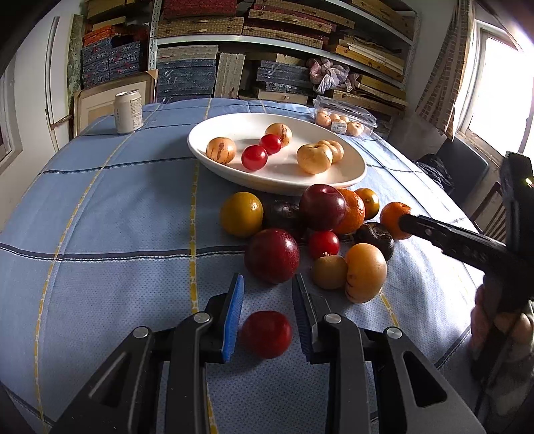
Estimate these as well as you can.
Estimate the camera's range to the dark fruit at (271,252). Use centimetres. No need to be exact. Looks like 14 cm.
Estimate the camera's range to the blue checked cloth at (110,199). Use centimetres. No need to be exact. Looks like 19 cm.
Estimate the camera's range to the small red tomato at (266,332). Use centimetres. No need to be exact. Looks like 10 cm.
